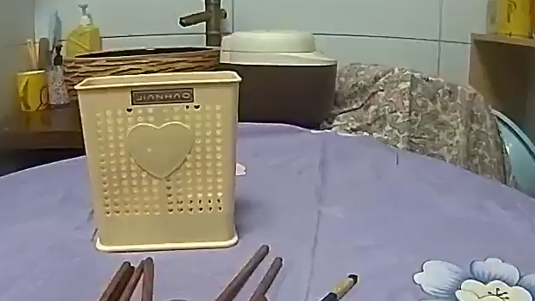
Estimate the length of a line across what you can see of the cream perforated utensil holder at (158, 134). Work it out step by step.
True span ≈ 13.1 cm
Edges: (87, 164), (234, 158)
Span in the image = √((234 - 87)² + (164 - 158)²) = 147 px
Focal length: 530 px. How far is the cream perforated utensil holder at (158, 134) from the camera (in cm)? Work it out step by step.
Depth = focal length · true span / span in the image = 530 · 13.1 / 147 = 47.2 cm
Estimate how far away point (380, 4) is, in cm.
138.7
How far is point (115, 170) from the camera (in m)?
0.46
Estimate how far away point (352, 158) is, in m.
0.75
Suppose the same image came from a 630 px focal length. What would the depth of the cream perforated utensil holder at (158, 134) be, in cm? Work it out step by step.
Depth = focal length · true span / span in the image = 630 · 13.1 / 147 = 56.1 cm
